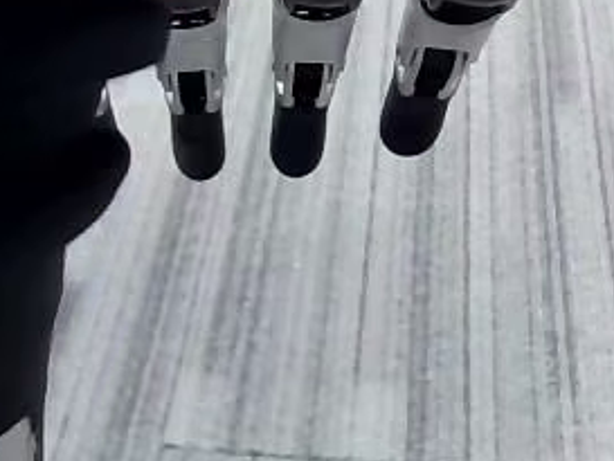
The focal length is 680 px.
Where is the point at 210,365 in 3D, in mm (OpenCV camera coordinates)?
(-65, 90, 443)

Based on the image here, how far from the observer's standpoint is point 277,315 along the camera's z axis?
46.0 cm

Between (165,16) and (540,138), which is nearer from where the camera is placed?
(165,16)

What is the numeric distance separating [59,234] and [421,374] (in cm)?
38.6

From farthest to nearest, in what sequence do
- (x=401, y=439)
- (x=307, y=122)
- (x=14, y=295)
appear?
(x=401, y=439) > (x=307, y=122) > (x=14, y=295)

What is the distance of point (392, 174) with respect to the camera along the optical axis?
526mm

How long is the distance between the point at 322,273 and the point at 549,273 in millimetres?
143

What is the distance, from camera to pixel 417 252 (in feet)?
1.560

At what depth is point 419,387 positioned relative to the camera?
1.355 ft

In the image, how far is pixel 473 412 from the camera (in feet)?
1.310

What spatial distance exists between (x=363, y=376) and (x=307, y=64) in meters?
0.299

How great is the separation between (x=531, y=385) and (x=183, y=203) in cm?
28.8

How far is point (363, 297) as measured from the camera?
1.507ft

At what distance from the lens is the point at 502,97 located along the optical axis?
0.556 m

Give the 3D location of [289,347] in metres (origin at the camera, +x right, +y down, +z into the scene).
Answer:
(-0.012, 0.077, 0.442)

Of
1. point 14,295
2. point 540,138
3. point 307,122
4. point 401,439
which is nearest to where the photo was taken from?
point 14,295

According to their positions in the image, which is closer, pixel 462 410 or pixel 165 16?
pixel 165 16

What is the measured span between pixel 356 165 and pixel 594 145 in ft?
0.534

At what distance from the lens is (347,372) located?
0.425m

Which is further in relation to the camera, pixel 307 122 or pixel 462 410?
pixel 462 410

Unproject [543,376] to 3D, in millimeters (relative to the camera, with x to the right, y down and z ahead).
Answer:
(134, 85, 408)

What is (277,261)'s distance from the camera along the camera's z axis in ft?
1.604

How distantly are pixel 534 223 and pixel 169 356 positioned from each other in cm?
25.9
